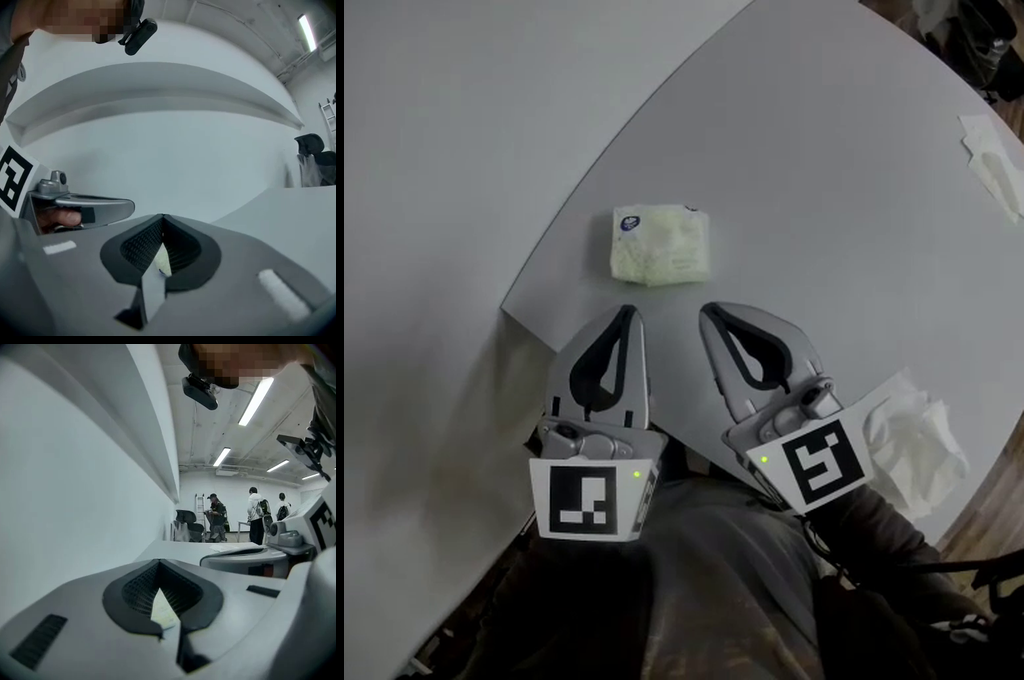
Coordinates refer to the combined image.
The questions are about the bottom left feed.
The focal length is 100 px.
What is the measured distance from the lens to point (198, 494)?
4.732 m

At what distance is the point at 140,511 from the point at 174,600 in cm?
61.2

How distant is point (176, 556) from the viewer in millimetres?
636

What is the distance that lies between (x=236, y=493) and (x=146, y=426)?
538.8 cm

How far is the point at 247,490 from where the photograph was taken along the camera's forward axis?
14.338ft

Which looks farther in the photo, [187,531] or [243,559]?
[187,531]

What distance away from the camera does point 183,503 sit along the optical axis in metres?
4.825

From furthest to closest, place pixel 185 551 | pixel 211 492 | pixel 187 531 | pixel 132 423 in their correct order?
pixel 211 492 → pixel 187 531 → pixel 185 551 → pixel 132 423

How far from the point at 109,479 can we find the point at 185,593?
1.301 feet

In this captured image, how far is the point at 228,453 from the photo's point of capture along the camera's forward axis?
3.326 m

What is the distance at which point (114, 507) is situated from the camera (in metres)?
0.372

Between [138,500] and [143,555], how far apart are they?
0.381 m

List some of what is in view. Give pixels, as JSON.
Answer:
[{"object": "tissue pack", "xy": [163, 607]}]

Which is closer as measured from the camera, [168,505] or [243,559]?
[243,559]

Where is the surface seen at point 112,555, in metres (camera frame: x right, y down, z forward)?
(-0.226, 0.179, 0.351)

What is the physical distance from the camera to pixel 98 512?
0.282 meters

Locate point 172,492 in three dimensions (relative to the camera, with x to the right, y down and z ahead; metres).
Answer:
(0.101, -0.448, 2.266)

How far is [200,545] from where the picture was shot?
2.792 ft
